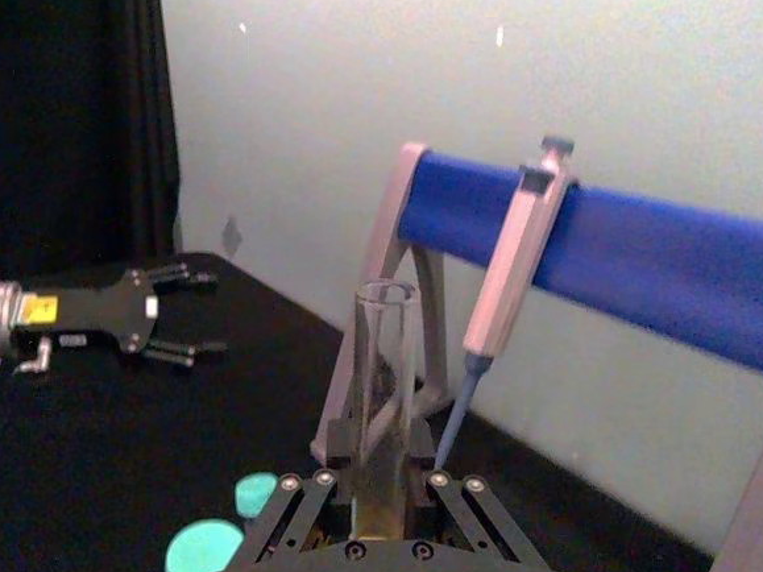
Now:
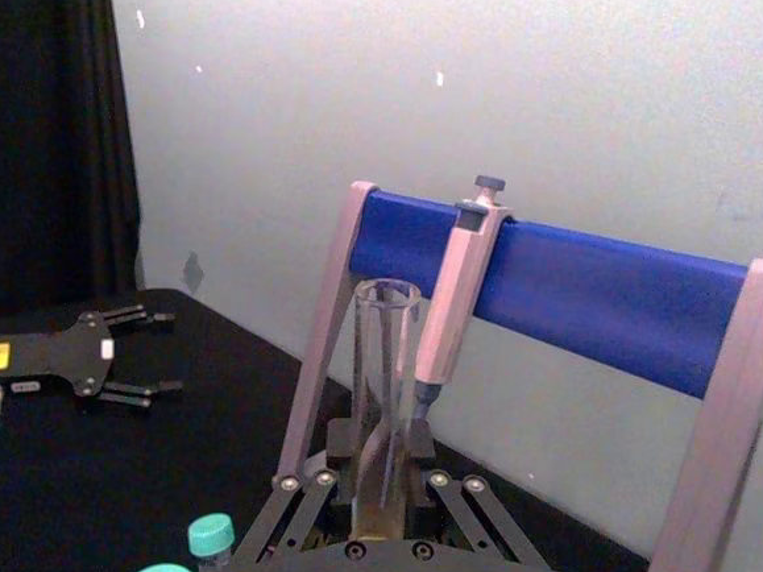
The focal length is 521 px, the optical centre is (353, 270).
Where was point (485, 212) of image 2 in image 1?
[551, 177]
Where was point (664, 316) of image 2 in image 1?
[749, 292]
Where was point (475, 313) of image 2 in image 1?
[533, 282]
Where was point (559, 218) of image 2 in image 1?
[623, 186]
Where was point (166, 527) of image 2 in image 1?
[213, 484]
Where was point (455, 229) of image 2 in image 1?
[517, 194]
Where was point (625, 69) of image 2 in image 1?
[711, 23]
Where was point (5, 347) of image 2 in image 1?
[54, 300]
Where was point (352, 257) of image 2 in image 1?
[401, 223]
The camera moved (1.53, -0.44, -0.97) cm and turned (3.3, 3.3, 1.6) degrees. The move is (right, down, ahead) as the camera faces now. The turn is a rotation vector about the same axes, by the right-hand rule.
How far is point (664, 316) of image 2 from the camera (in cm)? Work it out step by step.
In image 1: (749, 292)
Lens distortion: small
Without the rotation = (749, 292) rotated by (-3.3, -3.3, -1.6) degrees = (706, 310)
Disparity in x = 706 - 664 = 42 px
Pixels from centre = 706 - 353 = 353 px
Depth = (focal length * move right - pixels from centre * move ahead) / disparity = (521 * 1.53 - 353 * (-0.97)) / 42 = (797.13 - (-342.41)) / 42 = 1139.54 / 42 = 27.1 cm
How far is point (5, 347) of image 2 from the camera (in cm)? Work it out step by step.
In image 1: (54, 300)
Lens distortion: small
Without the rotation = (54, 300) rotated by (-3.3, -3.3, -1.6) degrees = (12, 341)
Disparity in x = 12 - 5 = 7 px, too small to triangulate
Depth by eye ≈ 39.0 cm
